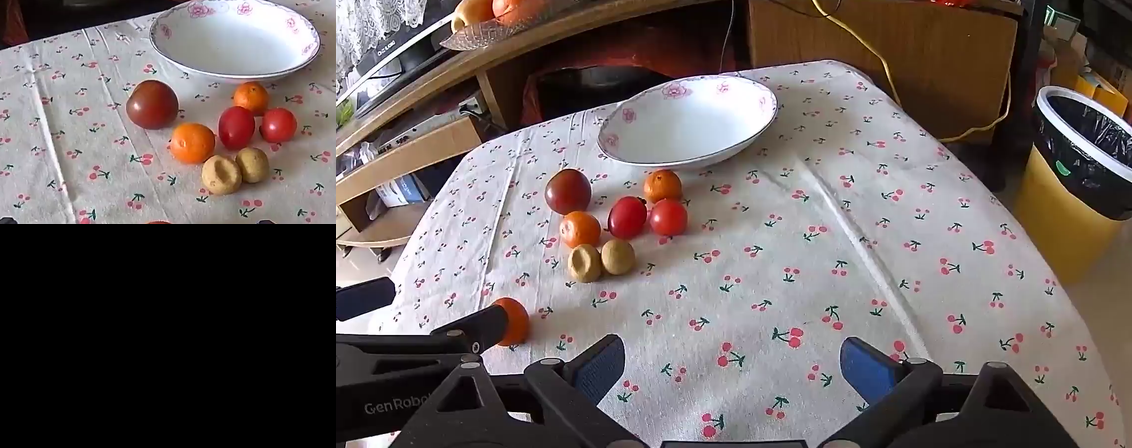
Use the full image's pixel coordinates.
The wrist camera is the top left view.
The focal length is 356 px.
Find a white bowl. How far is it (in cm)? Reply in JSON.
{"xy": [233, 40], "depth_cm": 38.3}
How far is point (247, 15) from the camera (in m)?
0.41
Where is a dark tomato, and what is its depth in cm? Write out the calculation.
Position in the image: (151, 105)
Endpoints: (131, 93), (175, 117)
Apparent span = sqrt((175 - 131)^2 + (117 - 93)^2) = 50 px
Actual span ≈ 4.1 cm
Distance from the camera = focal length * actual span / apparent span = 356 * 4.1 / 50 = 29.2 cm
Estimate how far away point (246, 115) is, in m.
0.27
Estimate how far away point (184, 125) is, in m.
0.26
